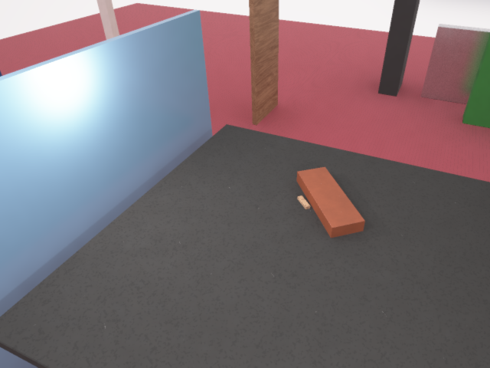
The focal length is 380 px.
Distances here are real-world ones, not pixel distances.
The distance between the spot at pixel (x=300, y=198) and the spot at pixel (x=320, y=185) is 3 in.
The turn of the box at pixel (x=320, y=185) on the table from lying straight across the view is 77 degrees.
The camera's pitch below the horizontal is 36 degrees.
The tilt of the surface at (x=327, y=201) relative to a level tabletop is 0 degrees.
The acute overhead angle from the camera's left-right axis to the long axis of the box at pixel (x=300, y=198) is 70 degrees.
